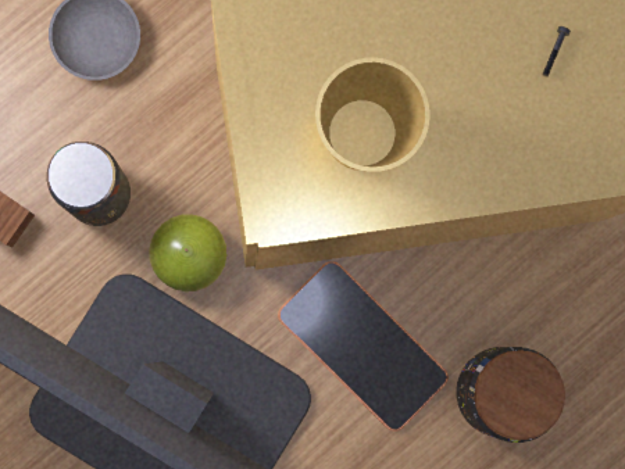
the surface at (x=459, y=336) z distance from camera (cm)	135
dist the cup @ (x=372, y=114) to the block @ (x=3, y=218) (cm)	41
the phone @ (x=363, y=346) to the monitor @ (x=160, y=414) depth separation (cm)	28
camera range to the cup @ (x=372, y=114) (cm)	106
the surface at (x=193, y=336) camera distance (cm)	133
